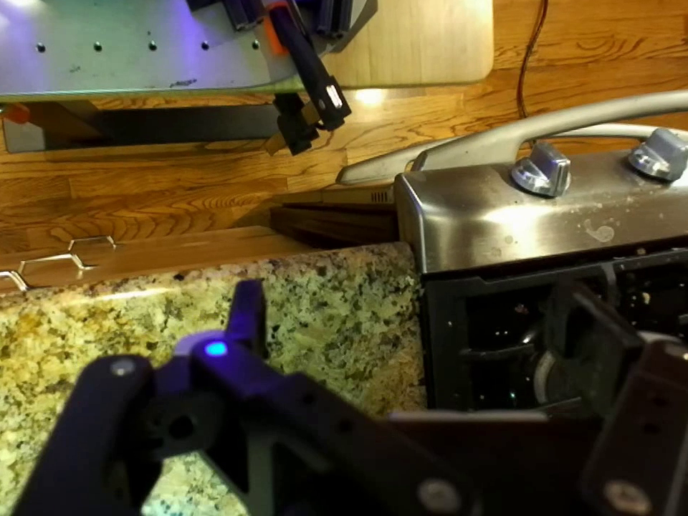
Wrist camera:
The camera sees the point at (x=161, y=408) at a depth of 4.2 inches.
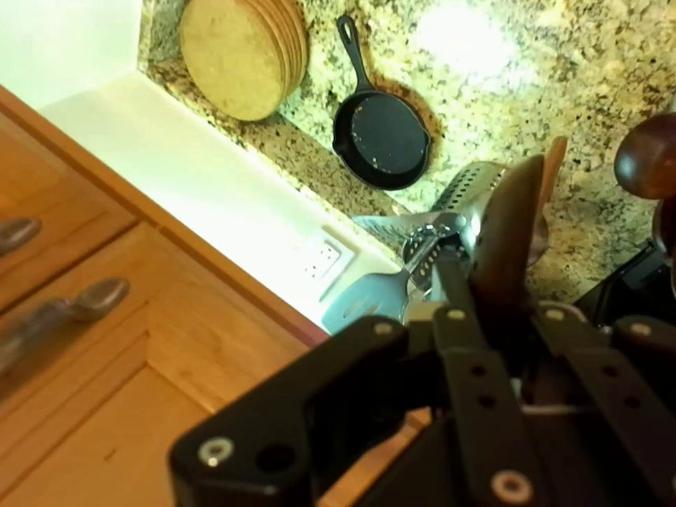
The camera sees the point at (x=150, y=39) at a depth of 31.2 inches.
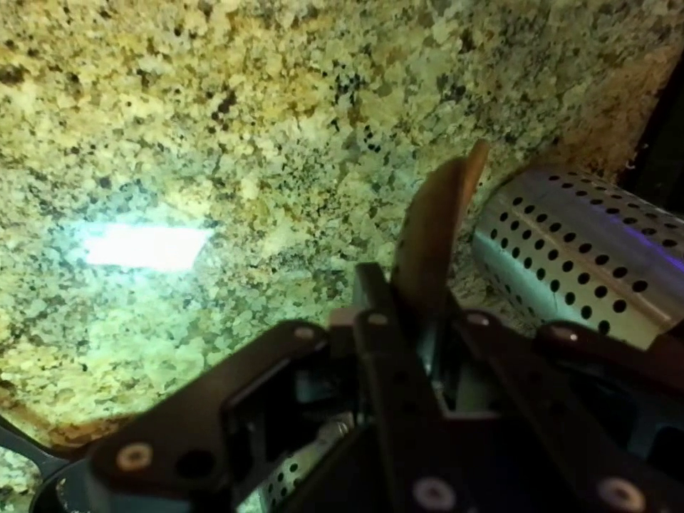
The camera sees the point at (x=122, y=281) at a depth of 14.9 inches.
